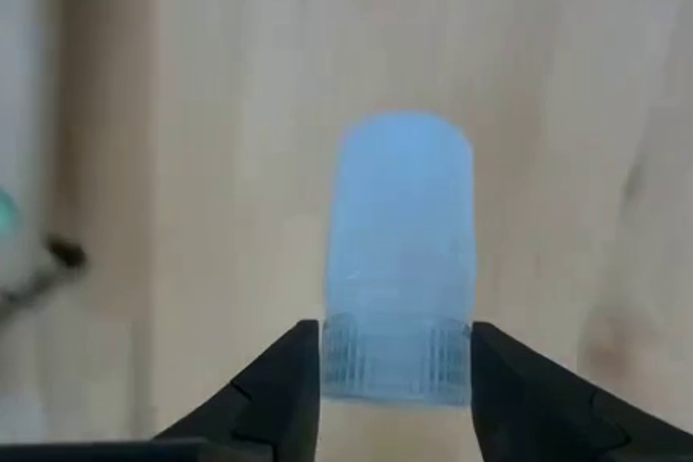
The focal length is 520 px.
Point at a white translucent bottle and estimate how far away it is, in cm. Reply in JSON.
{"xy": [402, 233], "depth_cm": 10.5}
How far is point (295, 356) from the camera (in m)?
0.088
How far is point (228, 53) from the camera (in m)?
0.248
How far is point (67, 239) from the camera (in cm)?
29.5
